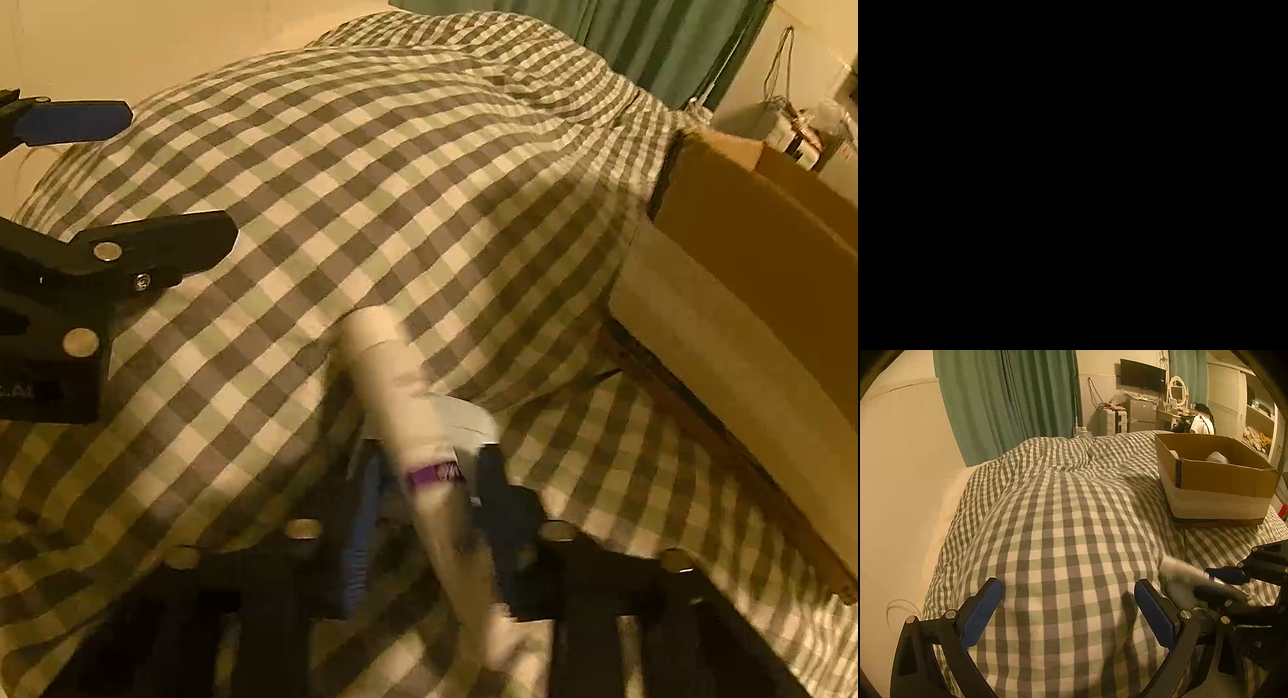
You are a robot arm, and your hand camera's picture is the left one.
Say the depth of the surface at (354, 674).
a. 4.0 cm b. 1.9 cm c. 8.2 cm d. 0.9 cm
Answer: c.
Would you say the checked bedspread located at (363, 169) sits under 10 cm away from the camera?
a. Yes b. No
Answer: b.
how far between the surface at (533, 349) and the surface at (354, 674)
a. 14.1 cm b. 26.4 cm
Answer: a.
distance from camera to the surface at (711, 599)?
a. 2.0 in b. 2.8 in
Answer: a.
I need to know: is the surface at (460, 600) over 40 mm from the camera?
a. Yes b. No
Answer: a.
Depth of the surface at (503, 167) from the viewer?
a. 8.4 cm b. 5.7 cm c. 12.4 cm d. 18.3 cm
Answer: d.
